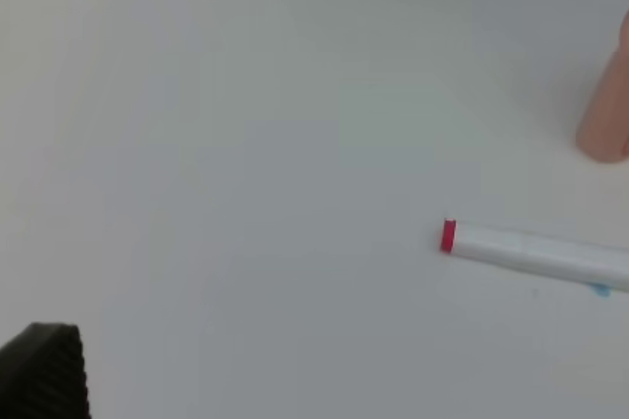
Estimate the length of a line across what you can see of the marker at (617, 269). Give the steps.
True size ≈ 1.8 cm
Edge pixels: (614, 289), (621, 250)
Apparent size = √((621 - 614)² + (289 - 250)²) = 40 px
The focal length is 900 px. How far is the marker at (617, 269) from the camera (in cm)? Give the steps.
Depth = focal length · true size / apparent size = 900 · 1.8 / 40 = 40.5 cm
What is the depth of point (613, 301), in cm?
40.8
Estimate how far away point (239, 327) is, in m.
0.390
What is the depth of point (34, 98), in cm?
45.4
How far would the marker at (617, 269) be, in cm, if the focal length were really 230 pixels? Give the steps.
Depth = focal length · true size / apparent size = 230 · 1.8 / 40 = 10.3 cm
